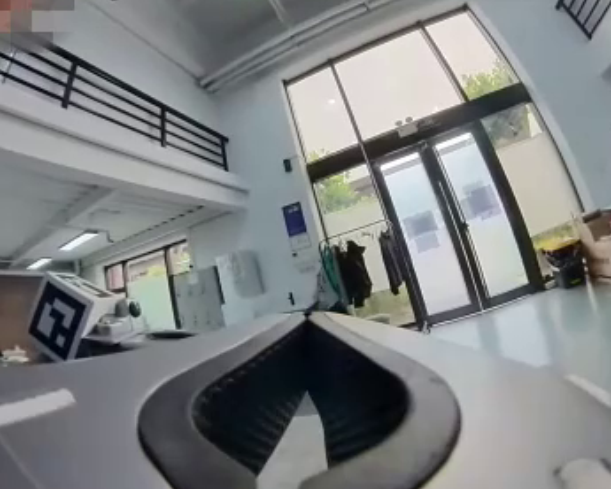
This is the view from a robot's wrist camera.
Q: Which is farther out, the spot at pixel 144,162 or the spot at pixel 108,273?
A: the spot at pixel 108,273
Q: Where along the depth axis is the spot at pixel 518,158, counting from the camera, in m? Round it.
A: 2.8 m
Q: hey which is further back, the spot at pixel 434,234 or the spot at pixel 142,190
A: the spot at pixel 434,234
